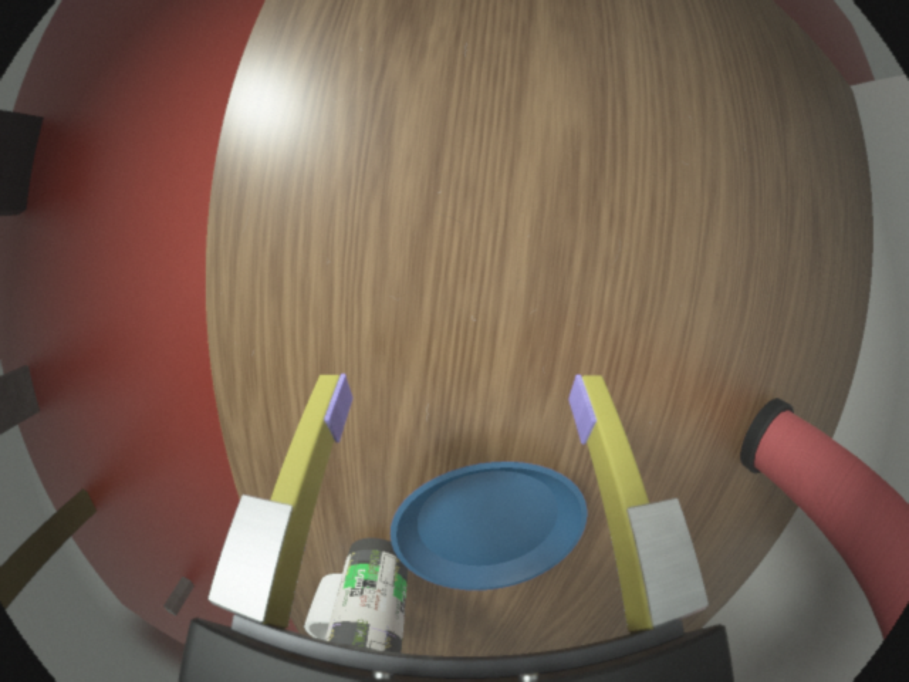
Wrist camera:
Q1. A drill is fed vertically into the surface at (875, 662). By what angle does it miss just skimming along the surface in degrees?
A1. 0

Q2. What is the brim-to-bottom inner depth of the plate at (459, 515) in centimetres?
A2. 1.7

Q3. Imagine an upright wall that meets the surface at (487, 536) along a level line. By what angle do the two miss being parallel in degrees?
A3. 90

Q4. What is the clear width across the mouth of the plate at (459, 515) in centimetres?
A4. 15.0

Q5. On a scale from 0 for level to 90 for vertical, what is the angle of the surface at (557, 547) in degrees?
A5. 47

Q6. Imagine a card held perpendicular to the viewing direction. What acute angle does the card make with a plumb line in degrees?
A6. 76

